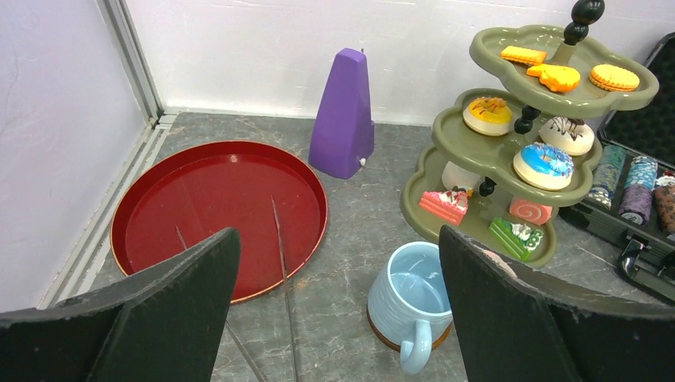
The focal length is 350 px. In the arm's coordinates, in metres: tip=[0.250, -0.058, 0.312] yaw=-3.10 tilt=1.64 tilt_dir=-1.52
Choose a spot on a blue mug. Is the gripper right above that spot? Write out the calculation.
Blue mug: pixel (408, 312)
Going straight down, the gripper lands: below the image
Error right in the image: about 0.091 m
Error up in the image: about 0.064 m
Image right, in the arm's axes = (cos(yaw), sin(yaw)) = (cos(-3.10), sin(-3.10)) = (-0.999, -0.042)
Image up, in the arm's axes = (-sin(yaw), cos(yaw)) = (0.042, -0.999)
Move = error right * image right + error up * image up = 0.091 * (-0.999, -0.042) + 0.064 * (0.042, -0.999) = (-0.088, -0.068) m
Target = tip + move = (0.250, -0.058) + (-0.088, -0.068) = (0.162, -0.126) m
Length of the move = sqrt((-0.088)^2 + (-0.068)^2) = 0.111 m
Lined up (within 0.02 m)? 0.111 >= 0.02, so no
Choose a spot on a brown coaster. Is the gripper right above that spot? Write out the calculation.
Brown coaster: pixel (390, 344)
Going straight down, the gripper lands: below the image
Error right in the image: about 0.087 m
Error up in the image: about 0.060 m
Image right, in the arm's axes = (cos(yaw), sin(yaw)) = (cos(-3.10), sin(-3.10)) = (-0.999, -0.042)
Image up, in the arm's axes = (-sin(yaw), cos(yaw)) = (0.042, -0.999)
Move = error right * image right + error up * image up = 0.087 * (-0.999, -0.042) + 0.060 * (0.042, -0.999) = (-0.084, -0.064) m
Target = tip + move = (0.250, -0.058) + (-0.084, -0.064) = (0.166, -0.122) m
Length of the move = sqrt((-0.084)^2 + (-0.064)^2) = 0.106 m
Lined up (within 0.02 m)? 0.106 >= 0.02, so no
